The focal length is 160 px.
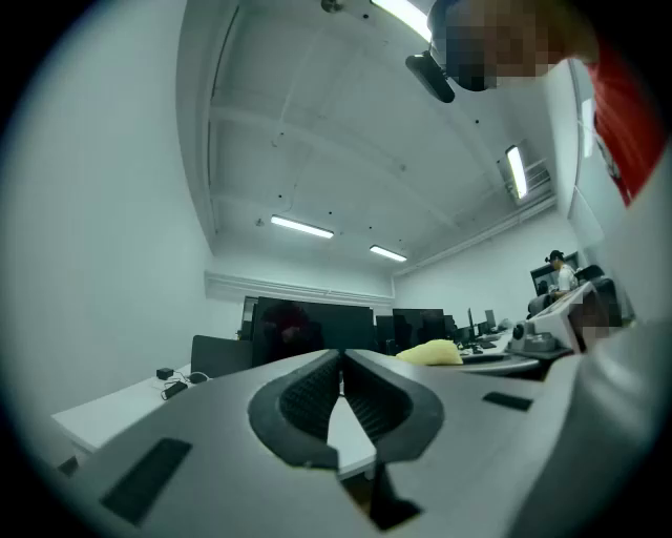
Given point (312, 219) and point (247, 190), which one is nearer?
point (247, 190)

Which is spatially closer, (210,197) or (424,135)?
(424,135)

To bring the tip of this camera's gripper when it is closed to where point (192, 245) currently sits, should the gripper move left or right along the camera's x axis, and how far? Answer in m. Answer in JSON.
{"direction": "left", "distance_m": 2.274}

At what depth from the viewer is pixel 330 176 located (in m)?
2.544

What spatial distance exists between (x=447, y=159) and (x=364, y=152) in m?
1.460

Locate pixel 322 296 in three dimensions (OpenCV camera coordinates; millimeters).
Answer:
(-389, 734, 4036)

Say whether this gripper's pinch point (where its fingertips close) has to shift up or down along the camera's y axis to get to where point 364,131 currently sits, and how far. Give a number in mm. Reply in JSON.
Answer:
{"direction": "up", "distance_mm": 2026}

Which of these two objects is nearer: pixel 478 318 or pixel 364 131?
pixel 364 131

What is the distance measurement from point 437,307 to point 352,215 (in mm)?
3218

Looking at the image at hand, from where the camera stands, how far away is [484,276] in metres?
2.903

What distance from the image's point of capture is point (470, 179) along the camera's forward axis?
2.296 meters

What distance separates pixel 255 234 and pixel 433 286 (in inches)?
193.71

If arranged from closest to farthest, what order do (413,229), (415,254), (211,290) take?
1. (211,290)
2. (413,229)
3. (415,254)

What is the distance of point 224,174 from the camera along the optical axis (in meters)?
2.300

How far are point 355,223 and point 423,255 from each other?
231.3cm

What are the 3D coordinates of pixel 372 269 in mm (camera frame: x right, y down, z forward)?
(1133, 33, 5153)

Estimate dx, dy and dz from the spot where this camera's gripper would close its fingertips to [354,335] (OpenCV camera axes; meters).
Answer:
(0.081, 0.312, 0.709)

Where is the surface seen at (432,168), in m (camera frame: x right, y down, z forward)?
(1.658, -1.763, 2.278)

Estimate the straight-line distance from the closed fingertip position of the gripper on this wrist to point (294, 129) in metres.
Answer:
2.570

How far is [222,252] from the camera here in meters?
3.316

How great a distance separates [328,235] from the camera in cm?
310.4

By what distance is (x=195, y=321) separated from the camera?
7.473 ft

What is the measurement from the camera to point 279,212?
3.199m

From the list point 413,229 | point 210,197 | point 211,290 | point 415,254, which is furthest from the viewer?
point 415,254

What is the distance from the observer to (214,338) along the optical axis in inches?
24.59

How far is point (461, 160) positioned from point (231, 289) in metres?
5.405

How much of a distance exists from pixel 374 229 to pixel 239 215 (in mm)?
3213
